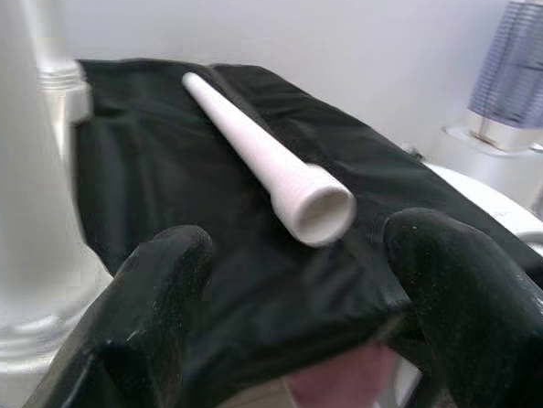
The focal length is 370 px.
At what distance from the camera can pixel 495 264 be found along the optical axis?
0.218ft

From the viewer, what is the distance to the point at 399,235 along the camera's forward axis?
0.093 m

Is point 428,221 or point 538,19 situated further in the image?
point 538,19

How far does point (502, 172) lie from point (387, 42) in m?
0.438

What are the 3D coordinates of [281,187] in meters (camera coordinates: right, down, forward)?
(0.006, -0.011, 0.248)

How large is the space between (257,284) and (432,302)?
0.509ft

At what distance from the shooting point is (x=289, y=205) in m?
0.238

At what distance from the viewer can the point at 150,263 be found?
0.072 metres

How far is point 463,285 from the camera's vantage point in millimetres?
70

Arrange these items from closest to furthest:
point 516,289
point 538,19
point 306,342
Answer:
point 516,289, point 306,342, point 538,19

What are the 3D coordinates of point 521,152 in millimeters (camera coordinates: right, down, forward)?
(620, -128, 912)

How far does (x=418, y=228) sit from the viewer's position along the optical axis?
0.085 m

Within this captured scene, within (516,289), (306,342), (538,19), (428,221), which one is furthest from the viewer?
(538,19)

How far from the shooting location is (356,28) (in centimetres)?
75.9

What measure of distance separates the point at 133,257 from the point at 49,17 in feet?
1.140

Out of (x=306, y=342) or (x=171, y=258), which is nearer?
(x=171, y=258)

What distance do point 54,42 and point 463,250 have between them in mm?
383

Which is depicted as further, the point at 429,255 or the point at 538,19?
the point at 538,19

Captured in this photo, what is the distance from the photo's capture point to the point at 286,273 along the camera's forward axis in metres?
0.236

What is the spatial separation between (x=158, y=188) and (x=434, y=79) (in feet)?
2.572

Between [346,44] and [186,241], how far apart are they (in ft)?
2.567

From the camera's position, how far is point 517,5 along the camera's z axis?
82.0 centimetres

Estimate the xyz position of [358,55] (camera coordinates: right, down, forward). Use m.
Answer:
(0.187, -0.318, 0.782)
